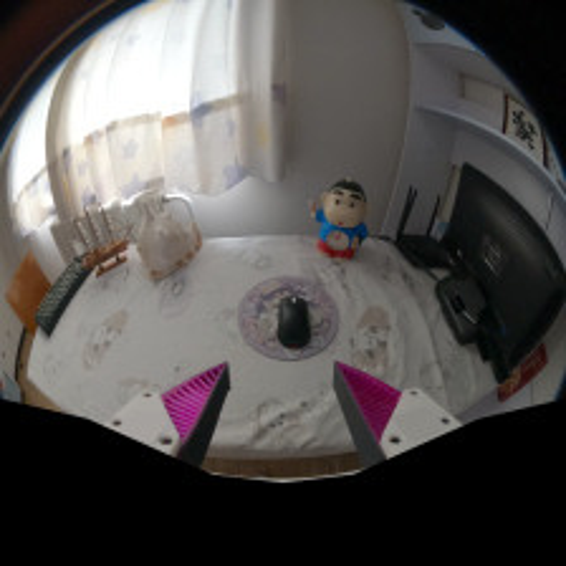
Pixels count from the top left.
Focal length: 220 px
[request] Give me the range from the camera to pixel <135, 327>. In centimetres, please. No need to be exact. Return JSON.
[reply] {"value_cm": 43}
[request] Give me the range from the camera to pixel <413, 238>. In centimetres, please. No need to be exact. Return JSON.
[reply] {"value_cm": 68}
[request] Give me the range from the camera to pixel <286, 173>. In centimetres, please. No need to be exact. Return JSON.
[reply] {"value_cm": 76}
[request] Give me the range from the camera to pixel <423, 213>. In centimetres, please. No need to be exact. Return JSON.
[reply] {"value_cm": 84}
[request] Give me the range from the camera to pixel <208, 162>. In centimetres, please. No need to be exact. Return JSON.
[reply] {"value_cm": 58}
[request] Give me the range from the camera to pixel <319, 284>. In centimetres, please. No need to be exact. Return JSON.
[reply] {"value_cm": 55}
